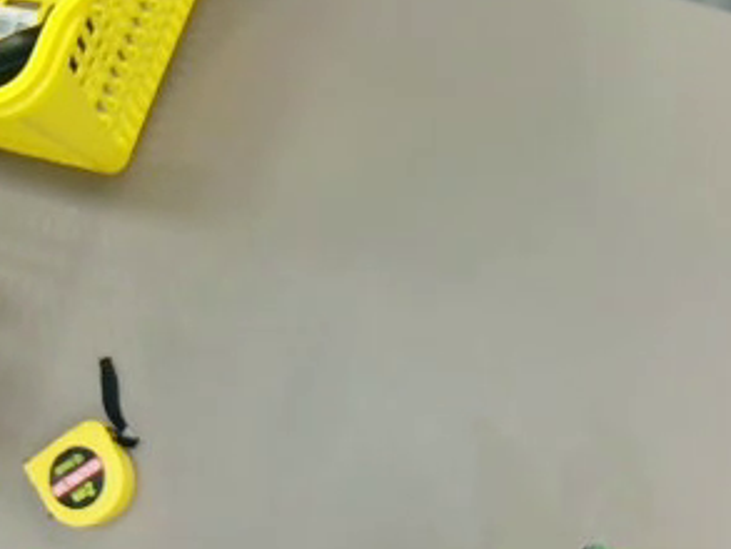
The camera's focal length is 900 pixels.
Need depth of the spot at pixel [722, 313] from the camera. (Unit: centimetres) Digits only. 53.0
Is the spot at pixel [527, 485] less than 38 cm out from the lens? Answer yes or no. no
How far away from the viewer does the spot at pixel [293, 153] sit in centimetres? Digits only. 58.5
